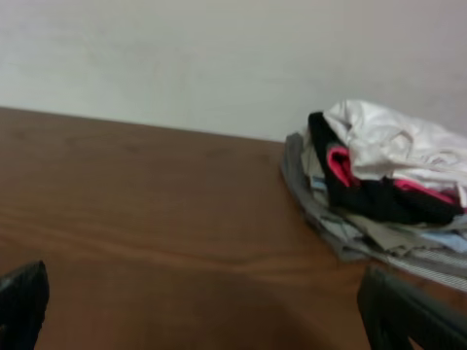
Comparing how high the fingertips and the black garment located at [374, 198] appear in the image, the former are lower.
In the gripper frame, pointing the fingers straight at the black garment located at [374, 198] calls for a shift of 180 mm right and 92 mm down.
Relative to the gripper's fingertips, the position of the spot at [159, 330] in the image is lower.
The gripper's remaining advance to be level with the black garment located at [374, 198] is 222 mm.
